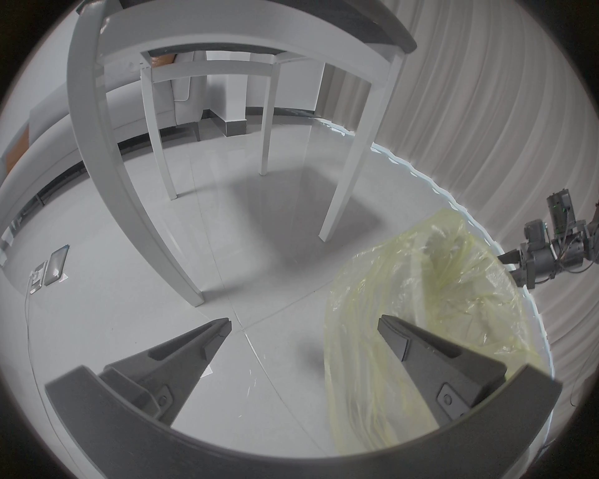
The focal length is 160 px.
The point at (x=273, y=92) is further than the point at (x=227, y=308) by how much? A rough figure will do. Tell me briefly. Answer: Approximately 95 millimetres.
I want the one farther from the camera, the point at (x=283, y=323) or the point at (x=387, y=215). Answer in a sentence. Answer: The point at (x=387, y=215) is the more distant one.
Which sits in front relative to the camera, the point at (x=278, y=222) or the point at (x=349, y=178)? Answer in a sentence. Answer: The point at (x=349, y=178) is in front.
